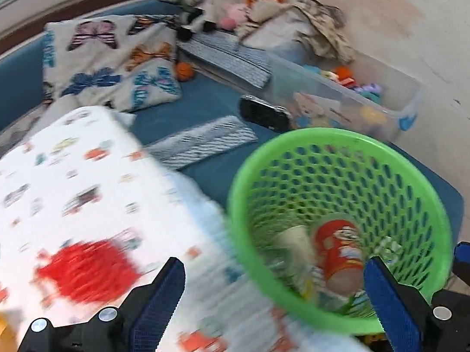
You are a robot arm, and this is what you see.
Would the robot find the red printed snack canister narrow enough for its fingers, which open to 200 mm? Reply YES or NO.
YES

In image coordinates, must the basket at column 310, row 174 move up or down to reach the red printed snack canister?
down

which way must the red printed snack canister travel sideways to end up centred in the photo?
left

